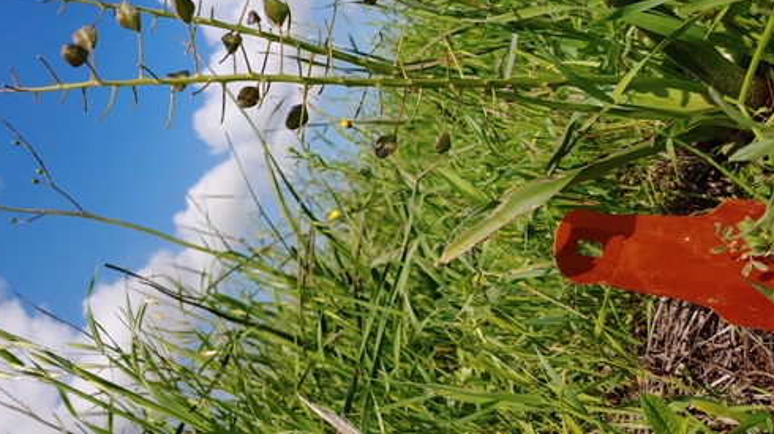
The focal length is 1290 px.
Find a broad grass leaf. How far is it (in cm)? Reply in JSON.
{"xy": [541, 198], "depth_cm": 77.8}
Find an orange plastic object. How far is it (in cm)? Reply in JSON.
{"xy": [681, 262], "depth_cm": 78.3}
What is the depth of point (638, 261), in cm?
80.0
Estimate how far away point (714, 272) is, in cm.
76.9
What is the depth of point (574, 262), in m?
0.823
